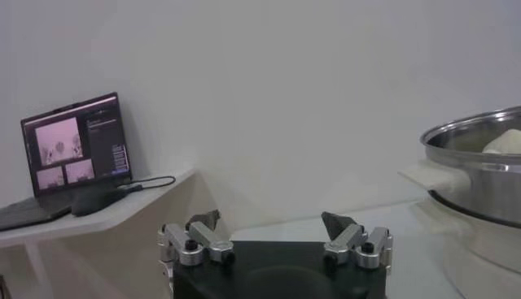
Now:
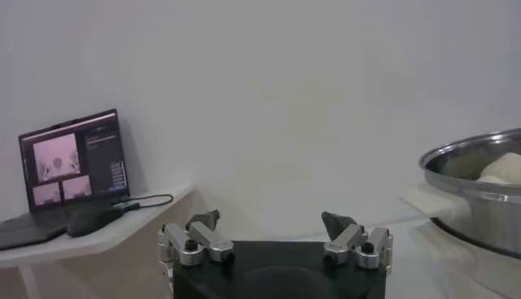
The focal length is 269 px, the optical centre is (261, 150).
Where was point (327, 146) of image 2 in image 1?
[329, 128]
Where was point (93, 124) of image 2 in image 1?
[94, 108]
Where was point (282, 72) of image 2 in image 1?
[283, 53]
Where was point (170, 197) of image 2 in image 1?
[172, 179]
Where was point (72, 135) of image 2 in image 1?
[74, 119]
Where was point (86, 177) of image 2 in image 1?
[89, 161]
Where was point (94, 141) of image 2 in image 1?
[95, 125]
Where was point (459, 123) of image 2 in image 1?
[462, 103]
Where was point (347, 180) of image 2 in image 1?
[348, 162]
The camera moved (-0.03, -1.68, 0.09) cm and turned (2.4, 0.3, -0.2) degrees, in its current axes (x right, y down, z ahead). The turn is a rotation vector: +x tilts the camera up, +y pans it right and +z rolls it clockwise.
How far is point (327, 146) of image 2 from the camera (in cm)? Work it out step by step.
Match in image 1: (329, 128)
Lens distortion: small
With the camera's turn undone = (329, 128) rotated by (-2.4, -0.3, 0.2) degrees = (327, 140)
Disparity in y = 140 - 146 = -6 px, too small to triangulate
Depth by eye ≈ 68.7 cm
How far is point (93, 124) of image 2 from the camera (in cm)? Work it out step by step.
Match in image 1: (94, 108)
Lens distortion: small
With the camera's turn undone = (94, 108) rotated by (-2.4, -0.3, 0.2) degrees = (93, 119)
Disparity in y = 119 - 124 = -5 px, too small to triangulate
Depth by eye ≈ 78.2 cm
